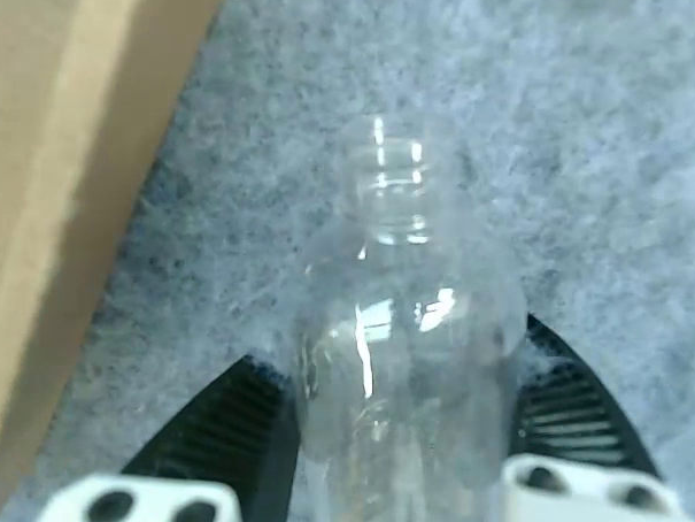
1. How far is the cardboard box at pixel [64, 152] from where the picture was taken, in inches?
2.5 inches
2. How far is the spot at [236, 246] away from the cardboard box at pixel [64, 152], in inches?
2.1 inches
3. Find out if the spot at [322, 297] is farther than 7.5 inches from the camera
No
4. Looking at this photo, is the spot at [356, 352] or the spot at [610, 366] farther from where the picture was taken?
The spot at [610, 366]
5. From the spot at [131, 58], how far is the spot at [317, 440], in inches?
3.2 inches
6. Out of the spot at [236, 246] and the spot at [131, 58], which is closer in?
The spot at [131, 58]
7. Distance between the spot at [356, 352] and the spot at [148, 181] please
I need it in inches.
2.2 inches
